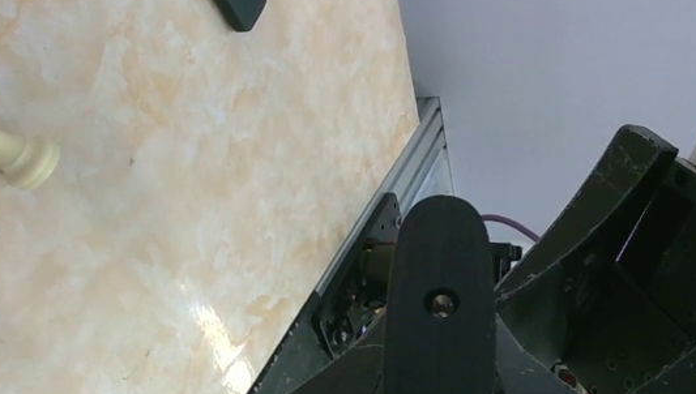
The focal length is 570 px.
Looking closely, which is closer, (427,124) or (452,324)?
(452,324)

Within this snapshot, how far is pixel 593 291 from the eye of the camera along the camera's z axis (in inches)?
7.70

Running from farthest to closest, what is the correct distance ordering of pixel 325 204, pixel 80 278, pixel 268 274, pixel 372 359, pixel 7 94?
1. pixel 325 204
2. pixel 268 274
3. pixel 80 278
4. pixel 7 94
5. pixel 372 359

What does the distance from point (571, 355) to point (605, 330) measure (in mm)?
19

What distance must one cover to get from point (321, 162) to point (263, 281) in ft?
0.411

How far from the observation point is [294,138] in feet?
1.509

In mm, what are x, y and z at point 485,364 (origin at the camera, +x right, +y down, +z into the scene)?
(17, 21, 69)

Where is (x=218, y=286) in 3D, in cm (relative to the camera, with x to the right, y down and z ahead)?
(-8.2, 5.9, 38.1)

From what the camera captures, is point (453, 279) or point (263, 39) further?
point (263, 39)

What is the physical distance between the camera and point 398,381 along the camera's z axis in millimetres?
70

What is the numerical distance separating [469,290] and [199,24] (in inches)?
12.94

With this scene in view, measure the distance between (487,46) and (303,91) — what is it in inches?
12.95

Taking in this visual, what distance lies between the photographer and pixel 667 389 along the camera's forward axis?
0.139 metres

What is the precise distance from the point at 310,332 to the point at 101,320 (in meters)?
0.209

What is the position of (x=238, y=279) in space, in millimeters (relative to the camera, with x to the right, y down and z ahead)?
(-73, 58, 400)

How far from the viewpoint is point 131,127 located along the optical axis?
31.9cm

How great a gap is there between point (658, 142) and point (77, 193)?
257 mm

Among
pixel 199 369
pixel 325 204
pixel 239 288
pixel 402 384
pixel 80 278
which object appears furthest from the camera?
pixel 325 204

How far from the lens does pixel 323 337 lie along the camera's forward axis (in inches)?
19.41

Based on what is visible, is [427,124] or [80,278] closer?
[80,278]

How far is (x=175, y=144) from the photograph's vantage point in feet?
1.138

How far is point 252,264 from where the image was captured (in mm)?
414

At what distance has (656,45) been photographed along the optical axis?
0.618 meters
